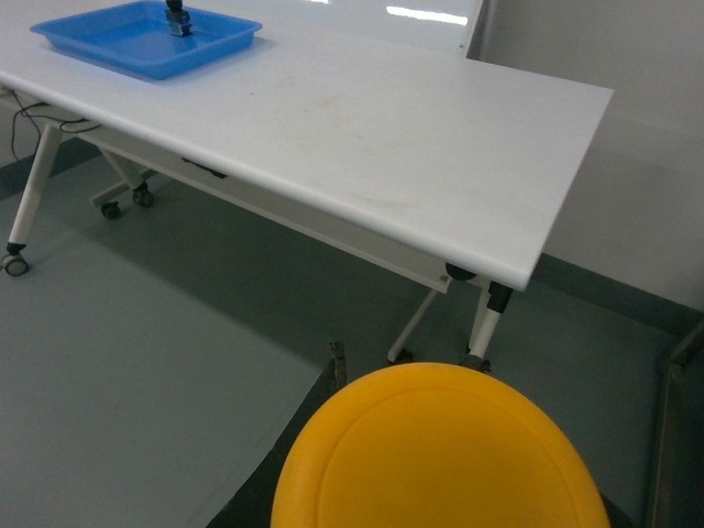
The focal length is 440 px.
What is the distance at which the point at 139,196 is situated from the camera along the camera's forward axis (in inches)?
64.28

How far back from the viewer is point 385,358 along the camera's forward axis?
3.917ft

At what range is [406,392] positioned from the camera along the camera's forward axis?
73mm

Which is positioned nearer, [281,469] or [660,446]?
[281,469]

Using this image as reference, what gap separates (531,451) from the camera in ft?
0.224

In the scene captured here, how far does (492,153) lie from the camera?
538 millimetres

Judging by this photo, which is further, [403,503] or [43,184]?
[43,184]

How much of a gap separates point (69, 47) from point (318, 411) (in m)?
0.876

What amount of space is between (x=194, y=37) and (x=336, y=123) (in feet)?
1.429

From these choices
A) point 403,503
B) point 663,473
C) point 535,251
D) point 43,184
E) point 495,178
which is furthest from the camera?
point 43,184

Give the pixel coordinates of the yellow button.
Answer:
[440, 452]

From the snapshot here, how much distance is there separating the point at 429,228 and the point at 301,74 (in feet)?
1.366

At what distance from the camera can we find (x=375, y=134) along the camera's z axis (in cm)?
56.3

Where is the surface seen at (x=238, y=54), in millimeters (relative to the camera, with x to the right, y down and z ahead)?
(-208, -376, 757)

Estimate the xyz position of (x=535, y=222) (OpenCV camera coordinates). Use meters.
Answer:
(0.179, -0.048, 0.441)

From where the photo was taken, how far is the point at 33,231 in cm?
156.5

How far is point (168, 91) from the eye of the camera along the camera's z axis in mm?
644

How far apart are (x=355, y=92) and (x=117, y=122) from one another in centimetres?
33.3
